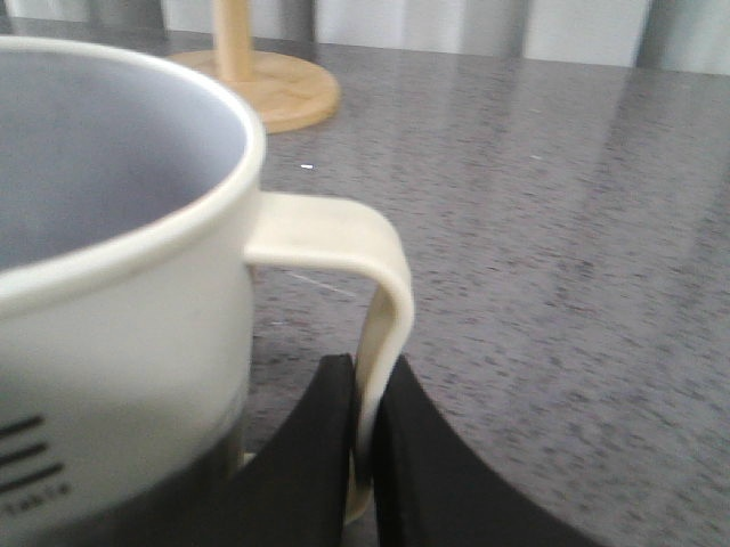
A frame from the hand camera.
By my estimate, the spot at (289, 170) is 28.7 centimeters from the camera.
Measured from the camera, the spot at (97, 138) is 10.6 centimeters away.
Relative to the camera, the spot at (211, 319) sits at a depth of 7.7 centimeters.
The direct distance between the spot at (211, 319) and the spot at (662, 392) works out to 15.4 centimeters.
Along the camera's viewing axis, the spot at (258, 136) is 8.3 centimeters out.
